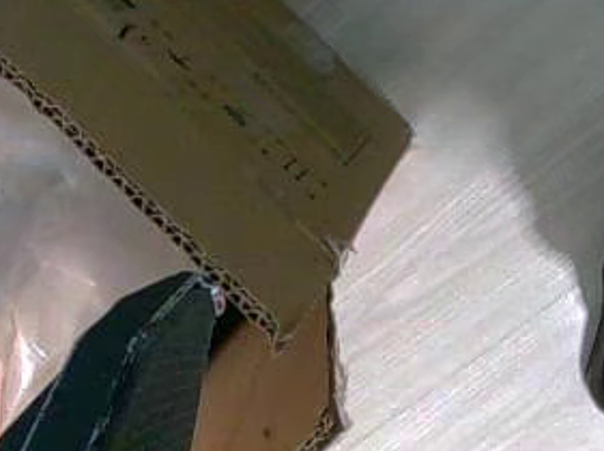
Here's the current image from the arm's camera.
In this image, the depth of the open cardboard box at (157, 129) is roughly 28.9 centimetres.
The estimated depth of point (516, 138) from the camera is 61.7 centimetres.
Checking point (302, 217) against point (426, 166), the farther from the camera turns out to be point (426, 166).
Seen from the camera, point (338, 112) lies at a depth of 49.2 centimetres.
